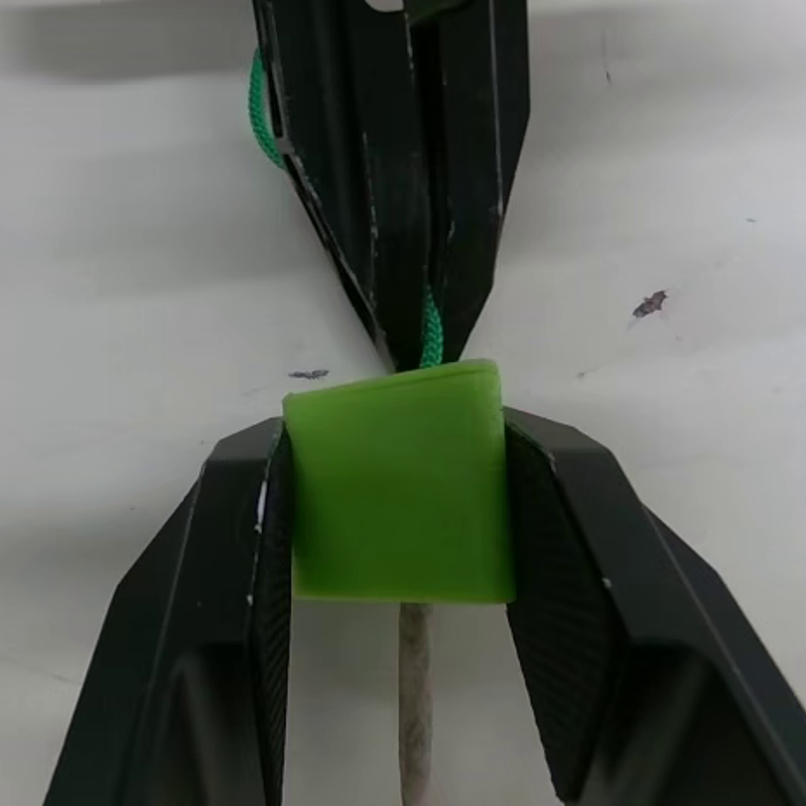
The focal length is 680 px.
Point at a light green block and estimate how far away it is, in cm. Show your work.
Location: (401, 477)
Edges: (393, 377), (404, 602)
Size in pixels = √((404 − 393)² + (602 − 377)²) = 225 px
Actual size ≈ 2.8 cm
Distance = focal length × actual size ÷ size in pixels = 680 × 2.8 ÷ 225 = 8.5 cm
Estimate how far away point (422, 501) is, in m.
0.08
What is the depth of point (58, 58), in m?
0.12
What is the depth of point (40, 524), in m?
0.10
